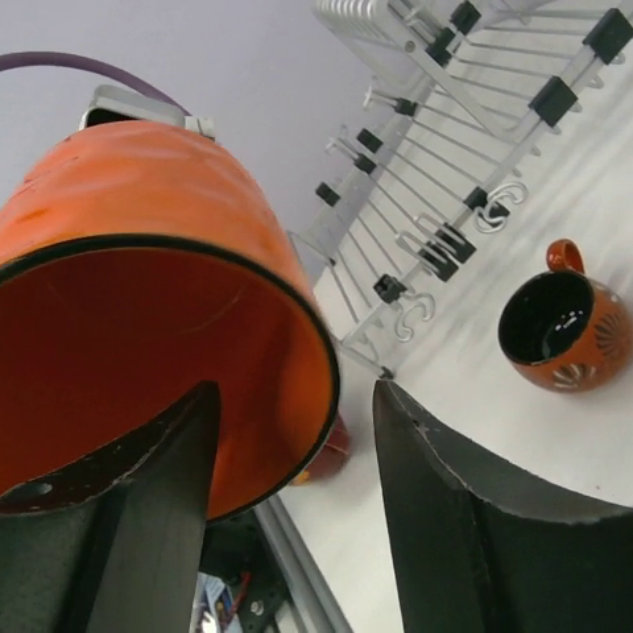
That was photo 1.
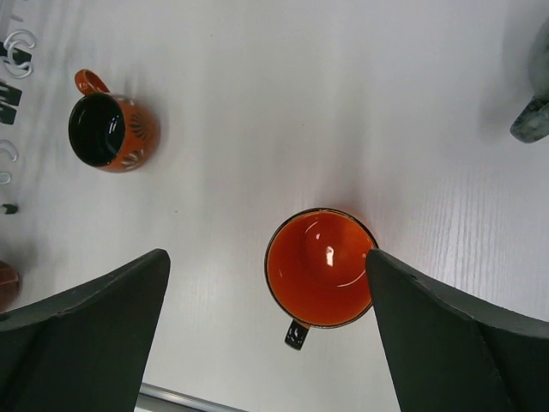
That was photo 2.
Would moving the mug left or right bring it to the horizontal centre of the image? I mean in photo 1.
left
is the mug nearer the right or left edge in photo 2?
left
